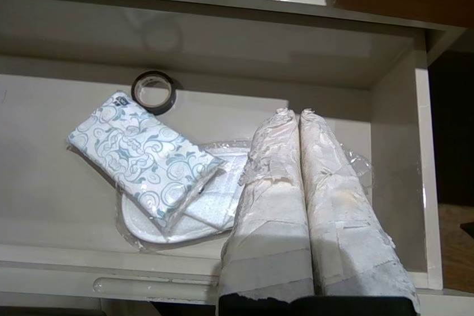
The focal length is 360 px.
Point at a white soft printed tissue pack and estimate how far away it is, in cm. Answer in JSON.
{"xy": [159, 168], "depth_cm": 43.5}
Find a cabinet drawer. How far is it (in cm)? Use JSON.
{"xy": [9, 203], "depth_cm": 48.1}
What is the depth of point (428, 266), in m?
0.358
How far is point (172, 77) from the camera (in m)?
0.543
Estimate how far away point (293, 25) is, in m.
0.401
